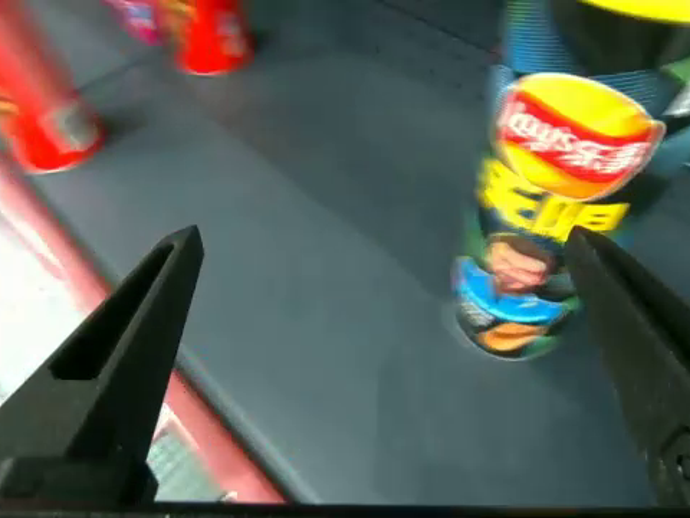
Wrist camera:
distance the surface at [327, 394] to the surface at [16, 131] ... 27.4 centimeters.
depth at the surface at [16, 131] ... 31.9 centimeters.
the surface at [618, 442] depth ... 23.9 centimeters.
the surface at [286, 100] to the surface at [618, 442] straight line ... 33.7 centimeters.
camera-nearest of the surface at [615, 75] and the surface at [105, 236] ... The surface at [615, 75].
